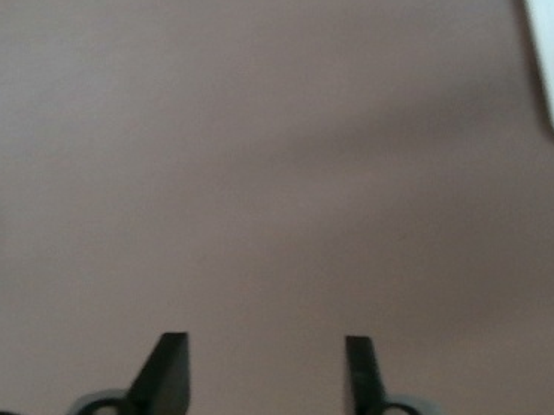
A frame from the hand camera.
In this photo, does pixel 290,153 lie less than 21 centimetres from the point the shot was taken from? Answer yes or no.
no
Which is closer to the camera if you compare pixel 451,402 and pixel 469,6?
pixel 469,6
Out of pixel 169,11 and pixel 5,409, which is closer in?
pixel 169,11
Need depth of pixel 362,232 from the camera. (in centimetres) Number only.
50.4
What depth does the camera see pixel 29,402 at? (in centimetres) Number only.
52.6
